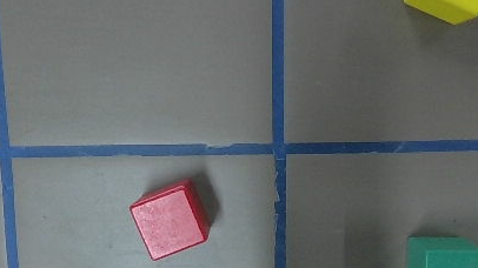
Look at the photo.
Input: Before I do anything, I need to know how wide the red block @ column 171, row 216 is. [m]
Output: Best guess: 0.05 m.
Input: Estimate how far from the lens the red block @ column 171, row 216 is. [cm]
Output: That's 44 cm.
